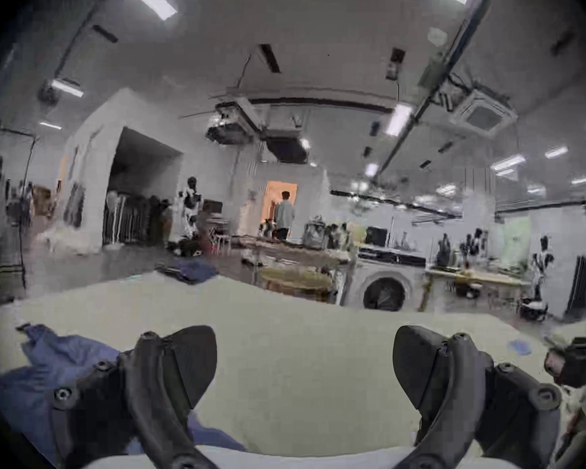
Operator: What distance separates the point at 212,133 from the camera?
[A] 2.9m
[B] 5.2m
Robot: B
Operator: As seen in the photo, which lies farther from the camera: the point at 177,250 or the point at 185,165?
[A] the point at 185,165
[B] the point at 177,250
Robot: A
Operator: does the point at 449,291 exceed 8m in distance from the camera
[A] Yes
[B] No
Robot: B
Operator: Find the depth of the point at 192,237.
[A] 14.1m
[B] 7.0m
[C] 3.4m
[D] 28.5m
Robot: C
